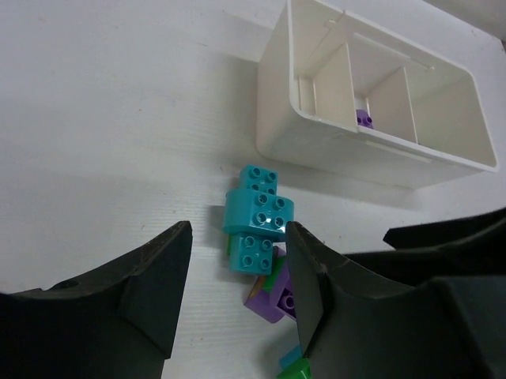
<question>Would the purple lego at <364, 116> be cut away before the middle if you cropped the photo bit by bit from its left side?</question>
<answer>no</answer>
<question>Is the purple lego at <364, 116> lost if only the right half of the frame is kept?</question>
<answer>no</answer>
